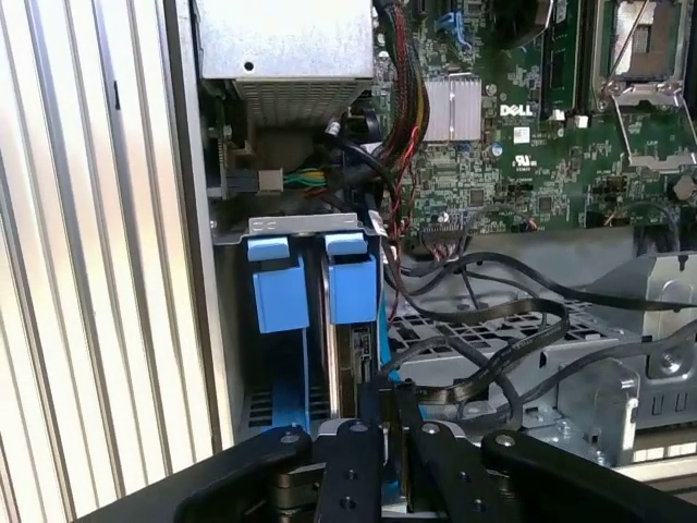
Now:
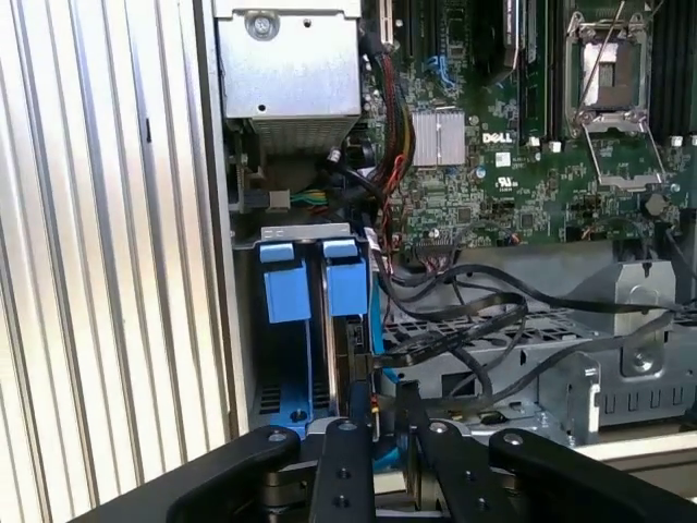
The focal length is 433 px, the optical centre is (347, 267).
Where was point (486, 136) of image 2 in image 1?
[504, 108]
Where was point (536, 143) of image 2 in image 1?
[560, 117]
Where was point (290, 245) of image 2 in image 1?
[284, 240]
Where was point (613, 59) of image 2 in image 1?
[650, 21]
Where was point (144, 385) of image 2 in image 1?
[119, 384]
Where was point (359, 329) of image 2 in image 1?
[367, 339]
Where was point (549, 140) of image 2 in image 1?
[575, 113]
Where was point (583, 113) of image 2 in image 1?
[612, 84]
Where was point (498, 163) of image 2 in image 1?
[516, 140]
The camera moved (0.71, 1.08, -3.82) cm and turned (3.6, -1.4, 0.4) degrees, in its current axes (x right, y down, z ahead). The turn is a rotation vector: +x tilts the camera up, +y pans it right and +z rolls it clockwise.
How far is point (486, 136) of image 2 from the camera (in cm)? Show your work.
Match in image 1: (504, 108)
Lens distortion: small
Without the rotation = (504, 108) rotated by (-3.6, 1.4, -0.4) degrees = (512, 136)
Disparity in x = 512 − 486 = 26 px
Pixels from centre = 512 − 347 = 165 px
Depth = (focal length × move right − pixels from centre × move ahead) ÷ disparity = (433 × 0.71 − 165 × (-3.82)) ÷ 26 = (307.43 − (-630.3)) ÷ 26 = 937.73 ÷ 26 = 36.1 cm
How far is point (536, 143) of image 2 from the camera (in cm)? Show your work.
Match in image 1: (560, 117)
Lens distortion: small
Without the rotation = (560, 117) rotated by (-3.6, 1.4, -0.4) degrees = (568, 144)
Disparity in x = 568 − 536 = 32 px
Pixels from centre = 568 − 347 = 221 px
Depth = (focal length × move right − pixels from centre × move ahead) ÷ disparity = (433 × 0.71 − 221 × (-3.82)) ÷ 32 = (307.43 − (-844.22)) ÷ 32 = 1151.65 ÷ 32 = 36.0 cm
